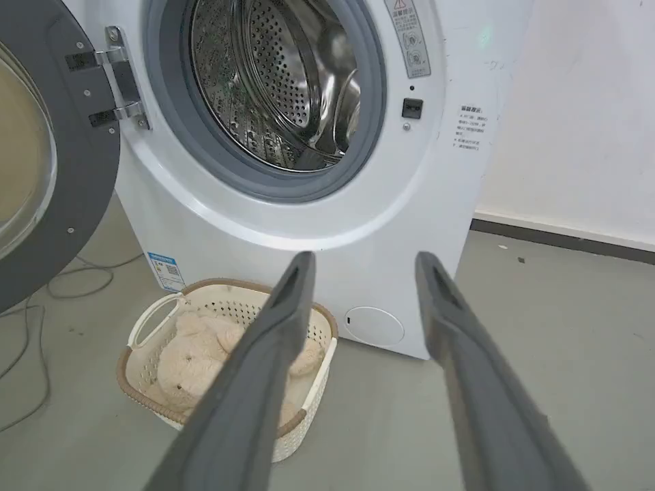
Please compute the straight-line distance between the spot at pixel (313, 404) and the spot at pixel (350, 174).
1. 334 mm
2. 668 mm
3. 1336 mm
1. 334 mm
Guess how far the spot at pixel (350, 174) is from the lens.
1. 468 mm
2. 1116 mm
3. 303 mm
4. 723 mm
1. 468 mm
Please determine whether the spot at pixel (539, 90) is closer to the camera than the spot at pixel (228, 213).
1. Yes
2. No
2. No
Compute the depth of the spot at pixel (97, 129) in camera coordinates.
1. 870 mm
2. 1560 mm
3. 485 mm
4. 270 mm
3. 485 mm
